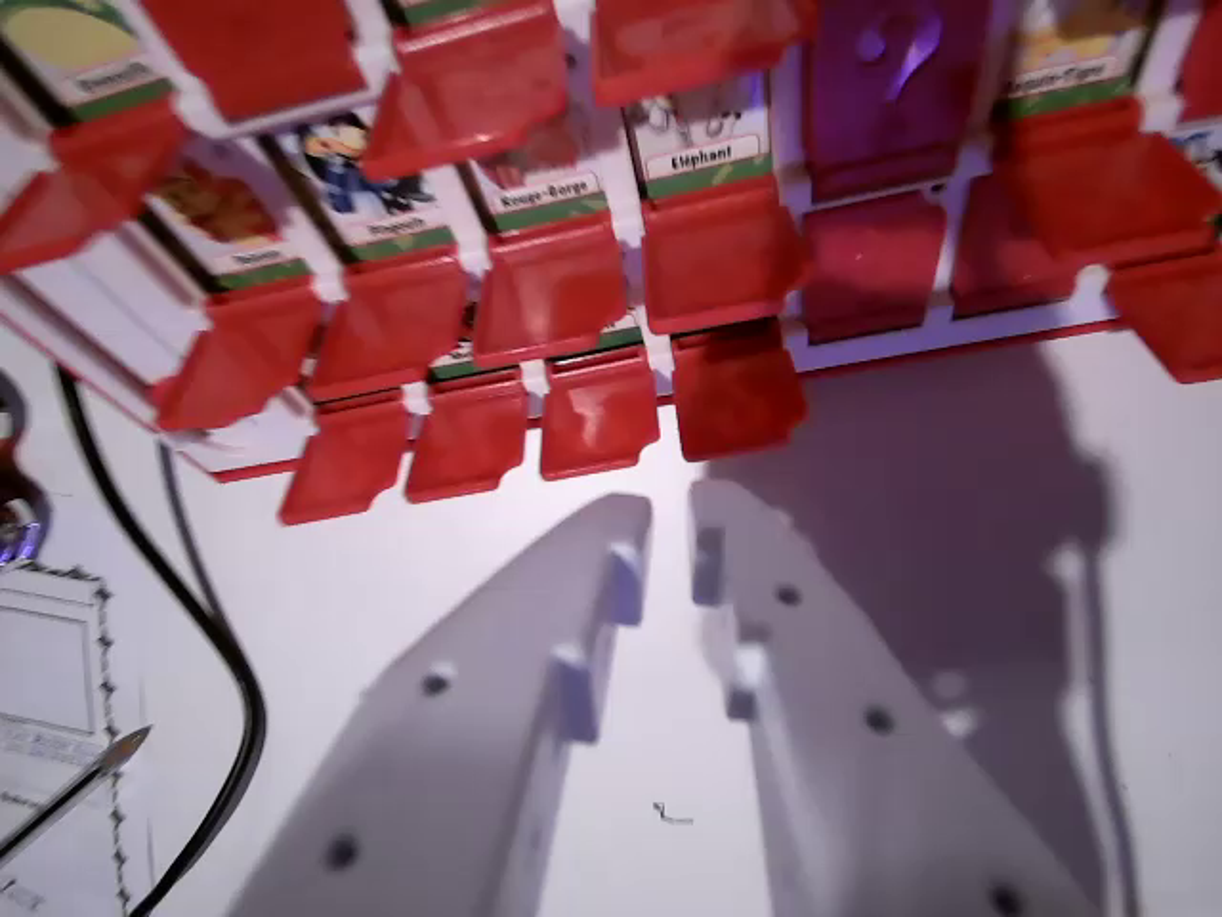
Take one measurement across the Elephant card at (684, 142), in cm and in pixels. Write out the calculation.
Physical span ~ 2.4 cm
Opposite edges: (637, 154), (767, 123)
Span in pixels = sqrt((767 - 637)**2 + (154 - 123)**2) = 134 px
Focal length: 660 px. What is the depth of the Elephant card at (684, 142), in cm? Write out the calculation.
Depth = focal length * physical span / span in pixels = 660 * 2.4 / 134 = 11.8 cm
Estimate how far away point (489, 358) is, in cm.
11.6
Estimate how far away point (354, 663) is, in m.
0.202
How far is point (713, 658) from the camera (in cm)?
18.8
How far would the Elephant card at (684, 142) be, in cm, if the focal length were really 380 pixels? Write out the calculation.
Depth = focal length * physical span / span in pixels = 380 * 2.4 / 134 = 6.8 cm
